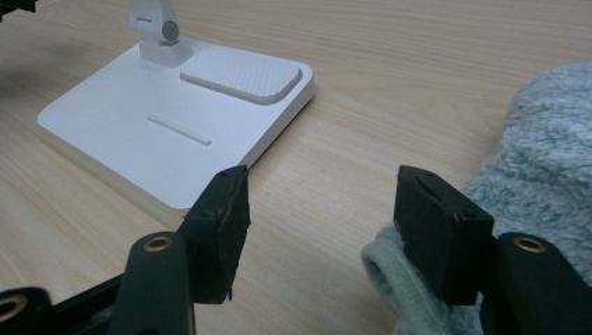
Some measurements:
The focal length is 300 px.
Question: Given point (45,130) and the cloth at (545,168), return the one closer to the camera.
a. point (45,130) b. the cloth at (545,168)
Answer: b. the cloth at (545,168)

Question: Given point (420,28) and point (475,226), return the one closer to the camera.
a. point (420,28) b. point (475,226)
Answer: b. point (475,226)

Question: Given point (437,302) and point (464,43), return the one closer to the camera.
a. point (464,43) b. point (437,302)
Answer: b. point (437,302)

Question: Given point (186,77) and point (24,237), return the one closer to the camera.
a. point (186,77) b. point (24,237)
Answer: b. point (24,237)

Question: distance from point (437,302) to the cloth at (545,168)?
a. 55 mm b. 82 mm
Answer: a. 55 mm

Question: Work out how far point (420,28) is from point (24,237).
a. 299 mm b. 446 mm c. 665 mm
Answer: a. 299 mm

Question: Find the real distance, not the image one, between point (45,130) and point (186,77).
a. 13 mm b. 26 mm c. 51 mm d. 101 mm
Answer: d. 101 mm

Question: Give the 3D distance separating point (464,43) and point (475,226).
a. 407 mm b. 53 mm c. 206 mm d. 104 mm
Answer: c. 206 mm

